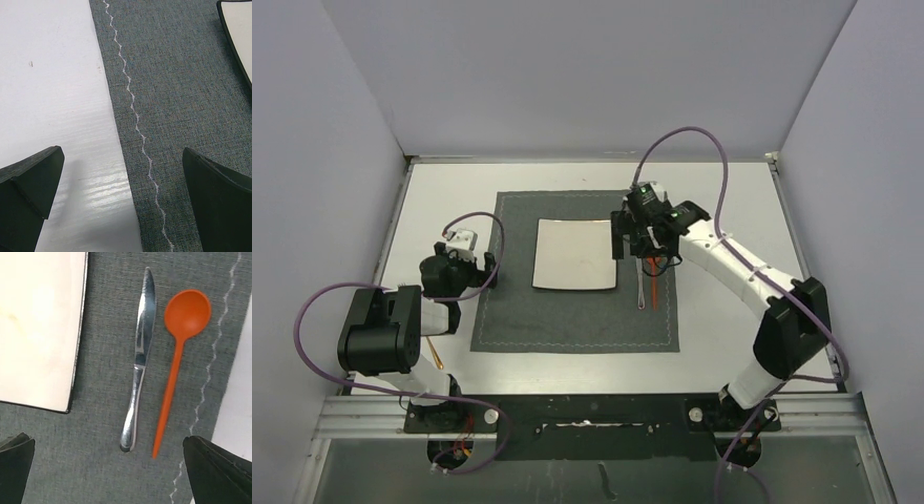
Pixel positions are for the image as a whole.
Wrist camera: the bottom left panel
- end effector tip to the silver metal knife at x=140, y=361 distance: 5.4 inches.
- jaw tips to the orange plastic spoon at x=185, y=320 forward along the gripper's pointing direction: 5.4 inches.
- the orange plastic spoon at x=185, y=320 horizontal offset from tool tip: Right: 2.8 inches.
